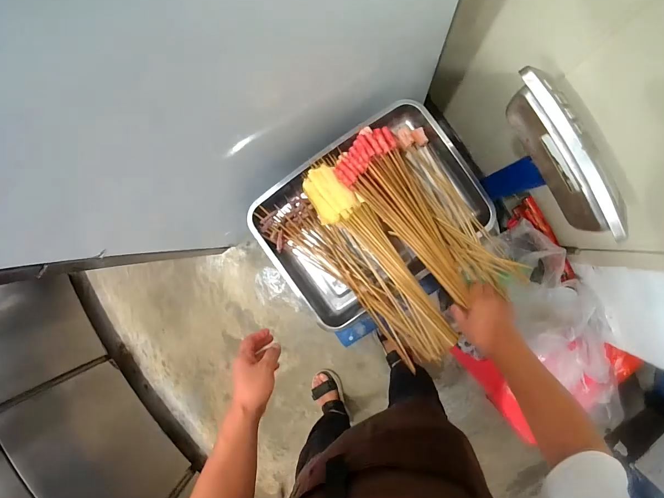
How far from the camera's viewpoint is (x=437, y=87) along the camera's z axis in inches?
37.01

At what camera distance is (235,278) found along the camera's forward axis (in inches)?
48.34

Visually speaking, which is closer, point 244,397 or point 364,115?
point 244,397

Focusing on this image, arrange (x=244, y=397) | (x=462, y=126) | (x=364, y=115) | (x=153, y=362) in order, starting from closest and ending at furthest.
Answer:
(x=244, y=397)
(x=364, y=115)
(x=462, y=126)
(x=153, y=362)

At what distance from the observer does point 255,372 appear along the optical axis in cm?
41.8

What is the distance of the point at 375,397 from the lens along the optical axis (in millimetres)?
1222

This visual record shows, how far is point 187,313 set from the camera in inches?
49.74

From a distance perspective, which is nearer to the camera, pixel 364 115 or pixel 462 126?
pixel 364 115

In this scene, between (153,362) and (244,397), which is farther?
(153,362)

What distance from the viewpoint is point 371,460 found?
42.5 centimetres

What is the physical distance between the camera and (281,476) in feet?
3.970

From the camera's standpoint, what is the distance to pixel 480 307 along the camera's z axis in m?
0.472

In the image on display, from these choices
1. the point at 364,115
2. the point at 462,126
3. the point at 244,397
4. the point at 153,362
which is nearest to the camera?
the point at 244,397

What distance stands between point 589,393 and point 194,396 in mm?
1398

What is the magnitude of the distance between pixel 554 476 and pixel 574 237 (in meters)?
0.636

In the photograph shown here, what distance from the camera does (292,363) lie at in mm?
1259

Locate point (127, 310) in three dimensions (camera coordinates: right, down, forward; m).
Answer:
(-0.901, 0.240, 1.282)

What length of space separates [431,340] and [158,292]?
1.135 m

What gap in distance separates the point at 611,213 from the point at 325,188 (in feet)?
1.420

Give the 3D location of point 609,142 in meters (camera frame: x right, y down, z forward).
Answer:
(0.450, -0.194, 0.408)

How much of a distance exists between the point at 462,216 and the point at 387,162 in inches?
6.87

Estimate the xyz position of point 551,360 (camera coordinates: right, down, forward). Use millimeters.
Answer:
(526, 260, 666)

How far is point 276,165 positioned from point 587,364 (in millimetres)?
883
